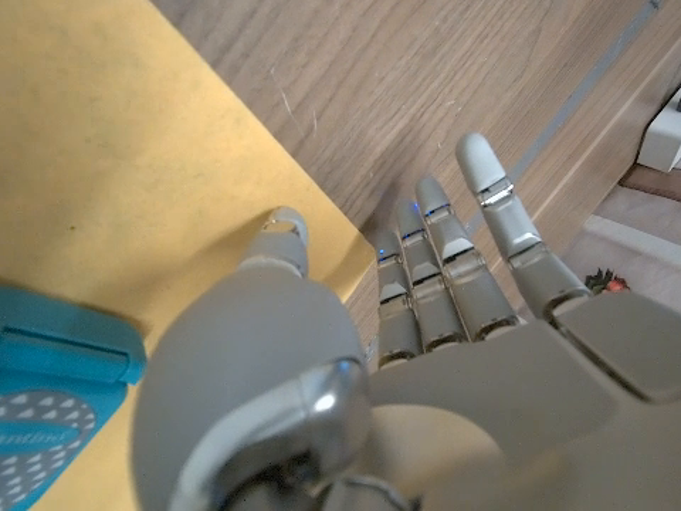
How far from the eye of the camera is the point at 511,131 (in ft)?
0.733

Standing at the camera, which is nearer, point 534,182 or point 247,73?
point 247,73

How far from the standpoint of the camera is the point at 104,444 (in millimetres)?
160

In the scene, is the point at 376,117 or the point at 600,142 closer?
the point at 376,117

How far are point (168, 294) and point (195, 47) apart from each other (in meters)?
0.087

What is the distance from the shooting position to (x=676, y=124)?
1.210 ft

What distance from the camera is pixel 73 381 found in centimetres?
11.9

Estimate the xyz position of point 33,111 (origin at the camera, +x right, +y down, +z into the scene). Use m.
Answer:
(-0.081, -0.035, 0.096)

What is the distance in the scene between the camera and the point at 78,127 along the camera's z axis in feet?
0.336

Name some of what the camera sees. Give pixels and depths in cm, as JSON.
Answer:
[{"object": "phone", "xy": [17, 412], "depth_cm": 11.2}]

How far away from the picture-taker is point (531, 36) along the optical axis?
0.613ft

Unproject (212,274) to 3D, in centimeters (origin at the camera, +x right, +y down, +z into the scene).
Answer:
(-5.6, 0.8, 14.8)

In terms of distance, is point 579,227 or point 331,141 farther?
point 579,227

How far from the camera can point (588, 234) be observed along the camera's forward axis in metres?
0.430

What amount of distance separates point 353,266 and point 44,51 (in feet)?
0.475

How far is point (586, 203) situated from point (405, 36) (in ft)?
1.320

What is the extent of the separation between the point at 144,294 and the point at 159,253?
0.018 meters

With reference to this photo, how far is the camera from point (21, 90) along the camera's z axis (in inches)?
3.68
